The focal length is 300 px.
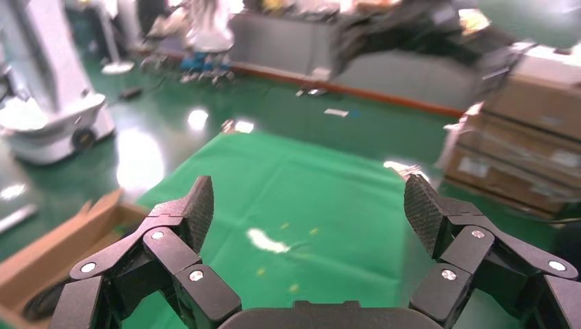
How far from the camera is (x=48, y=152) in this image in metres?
2.110

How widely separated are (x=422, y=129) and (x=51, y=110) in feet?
10.161

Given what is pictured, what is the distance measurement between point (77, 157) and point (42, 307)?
7.122ft

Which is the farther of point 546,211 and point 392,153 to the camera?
point 392,153

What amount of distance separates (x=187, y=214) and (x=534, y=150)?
203.3cm

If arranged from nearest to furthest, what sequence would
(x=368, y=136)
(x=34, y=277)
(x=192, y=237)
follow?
(x=192, y=237), (x=34, y=277), (x=368, y=136)

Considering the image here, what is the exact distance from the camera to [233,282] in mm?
521

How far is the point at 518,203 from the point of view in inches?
70.69

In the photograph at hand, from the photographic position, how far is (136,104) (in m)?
3.005

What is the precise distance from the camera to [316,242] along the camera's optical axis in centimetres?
60.6

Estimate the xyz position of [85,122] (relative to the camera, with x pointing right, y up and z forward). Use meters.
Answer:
(-1.615, 0.360, 2.323)

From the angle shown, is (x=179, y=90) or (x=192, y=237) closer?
(x=192, y=237)

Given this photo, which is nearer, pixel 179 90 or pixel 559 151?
pixel 559 151

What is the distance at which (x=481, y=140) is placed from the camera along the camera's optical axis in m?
1.747

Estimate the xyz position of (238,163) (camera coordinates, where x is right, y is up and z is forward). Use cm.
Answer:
(-14.3, 1.3, 80.4)

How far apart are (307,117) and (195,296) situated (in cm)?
296.5

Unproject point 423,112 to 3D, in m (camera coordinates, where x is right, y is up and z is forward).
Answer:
(1.426, 0.600, 3.216)

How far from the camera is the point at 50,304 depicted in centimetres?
47.4

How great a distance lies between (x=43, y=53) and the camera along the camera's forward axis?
1.926m

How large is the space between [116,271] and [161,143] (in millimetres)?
2598

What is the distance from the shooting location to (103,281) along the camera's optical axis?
0.087 m

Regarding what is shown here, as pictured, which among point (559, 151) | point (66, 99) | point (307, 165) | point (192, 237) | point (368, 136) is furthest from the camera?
point (368, 136)

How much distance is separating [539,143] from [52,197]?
9.493 feet
